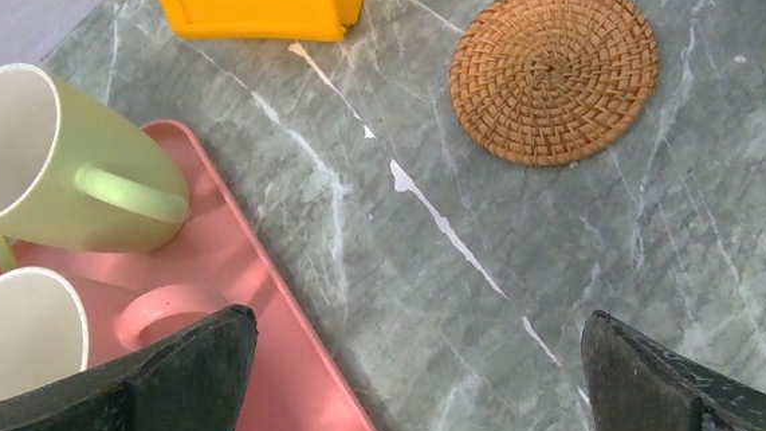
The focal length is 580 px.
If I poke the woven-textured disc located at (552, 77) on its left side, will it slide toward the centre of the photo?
No
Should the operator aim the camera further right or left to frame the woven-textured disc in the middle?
Right
